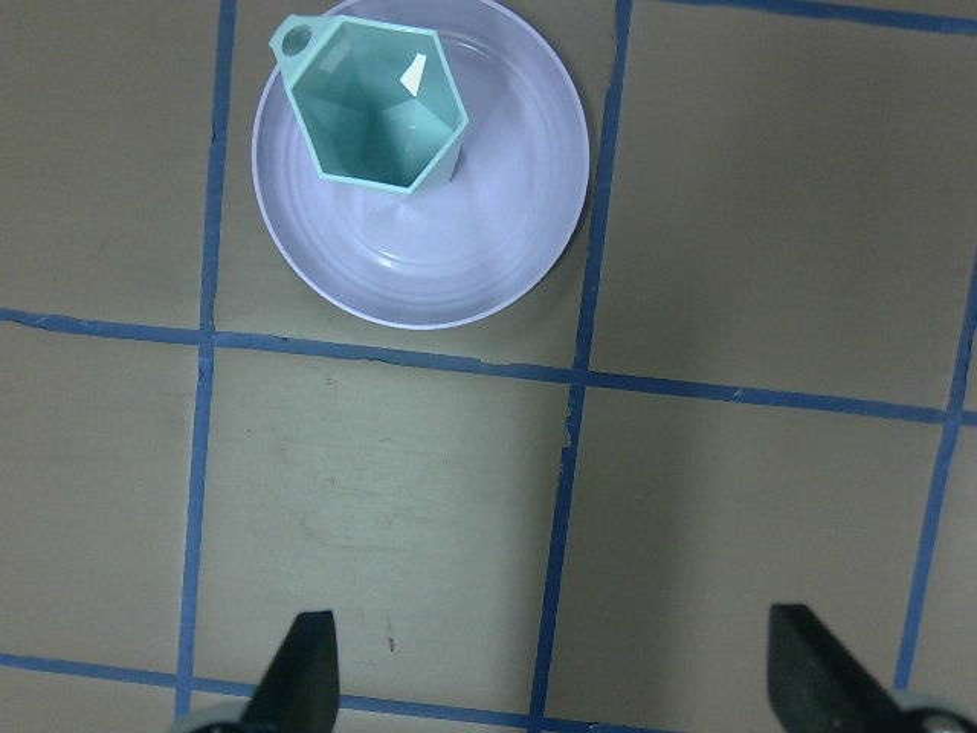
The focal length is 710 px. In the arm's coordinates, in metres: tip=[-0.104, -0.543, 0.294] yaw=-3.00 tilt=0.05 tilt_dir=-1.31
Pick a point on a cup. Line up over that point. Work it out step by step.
Cup: at (379, 107)
Spot straight below the gripper: (518, 428)
Offset right in the picture ≈ -0.083 m
Offset up in the picture ≈ 0.201 m
Picture right, in the arm's axes = (cos(yaw), sin(yaw)) = (cos(-3.00), sin(-3.00)) = (-0.990, -0.141)
Picture up, in the arm's axes = (-sin(yaw), cos(yaw)) = (0.141, -0.990)
Move = offset right × picture right + offset up × picture up = -0.083 × (-0.990, -0.141) + 0.201 × (0.141, -0.990) = (0.111, -0.187) m
Target = tip + move = (-0.104, -0.543) + (0.111, -0.187) = (0.007, -0.730) m
Length of the move = √(0.111² + (-0.187)²) = 0.217 m
Lined up before moving (within 0.02 m)? 0.217 ≥ 0.02, so no
